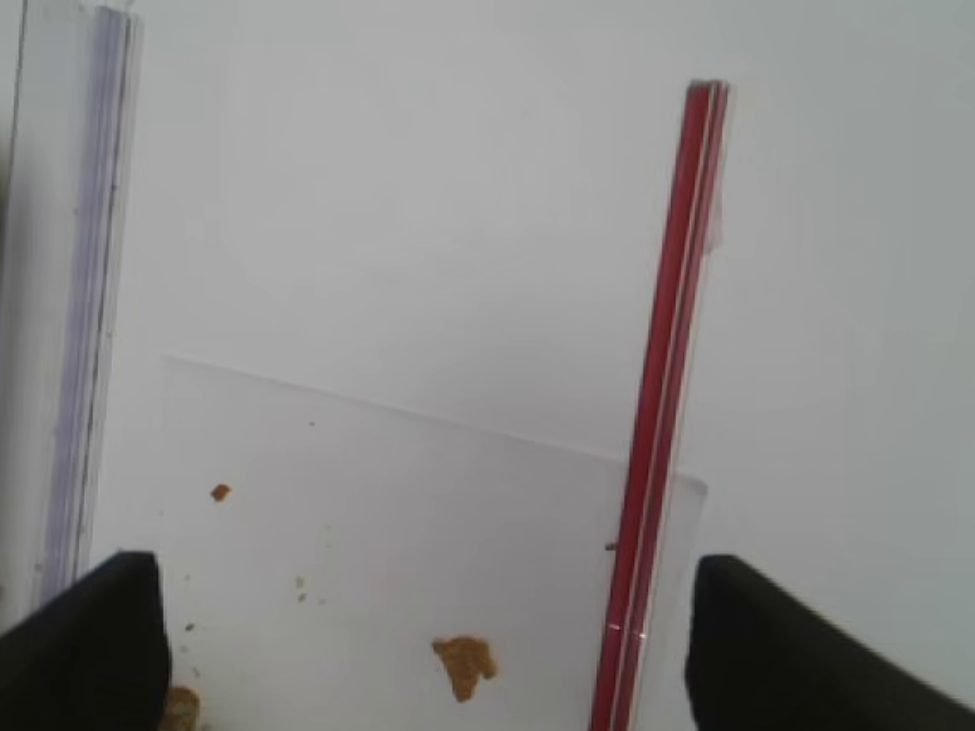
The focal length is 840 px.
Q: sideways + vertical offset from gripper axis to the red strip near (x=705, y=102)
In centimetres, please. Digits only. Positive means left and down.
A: -7.3, -6.2
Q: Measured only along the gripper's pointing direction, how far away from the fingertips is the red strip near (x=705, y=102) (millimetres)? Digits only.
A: 134
